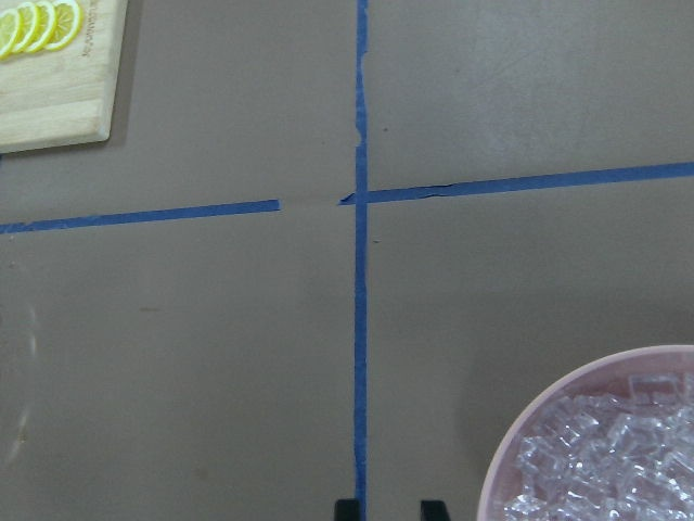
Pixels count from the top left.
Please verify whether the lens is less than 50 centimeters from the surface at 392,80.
Yes.

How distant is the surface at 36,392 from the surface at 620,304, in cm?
49.2 centimeters.

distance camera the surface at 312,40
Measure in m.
0.455 meters.

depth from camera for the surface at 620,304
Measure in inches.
13.5 inches.

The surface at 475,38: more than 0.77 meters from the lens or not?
No.

